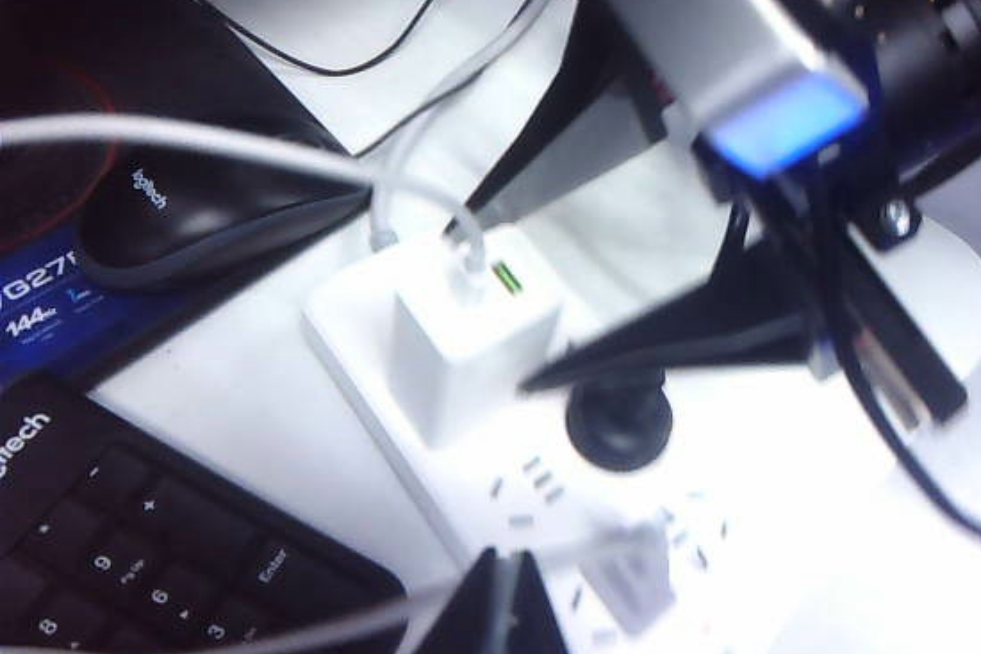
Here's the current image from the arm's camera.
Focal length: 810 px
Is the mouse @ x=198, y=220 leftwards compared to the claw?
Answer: yes
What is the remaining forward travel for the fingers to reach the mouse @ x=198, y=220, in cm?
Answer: The forward offset of the mouse @ x=198, y=220 from the gripper's fingertips along the gripper's axis is 19.8 cm.
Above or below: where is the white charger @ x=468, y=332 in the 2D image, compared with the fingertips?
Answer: The white charger @ x=468, y=332 appears above the fingertips in the 2D image.
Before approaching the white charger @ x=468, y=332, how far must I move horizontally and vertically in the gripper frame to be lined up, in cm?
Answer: The sideways and vertical offset from the gripper's axis to the white charger @ x=468, y=332 is 2.7 cm to the left and 6.2 cm down.
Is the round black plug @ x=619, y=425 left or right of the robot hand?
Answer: Relative to the end effector, the round black plug @ x=619, y=425 falls on the right.
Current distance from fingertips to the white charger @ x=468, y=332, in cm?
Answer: The Euclidean distance from the gripper fingertips to the white charger @ x=468, y=332 is 14.7 cm.
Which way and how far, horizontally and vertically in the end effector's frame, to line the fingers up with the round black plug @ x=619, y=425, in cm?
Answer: To center the round black plug @ x=619, y=425 on the tool axis, the gripper moves 2.0 cm to the right and 11.4 cm down.
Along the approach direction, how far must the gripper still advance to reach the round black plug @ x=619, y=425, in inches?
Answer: Along where the gripper points, the separation between its tips and the round black plug @ x=619, y=425 is 5.8 in.
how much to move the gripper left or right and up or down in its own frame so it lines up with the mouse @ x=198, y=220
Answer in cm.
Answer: The in-plane displacement from the gripper axis to the mouse @ x=198, y=220 amounts to 13.5 cm to the left and 6.1 cm down.
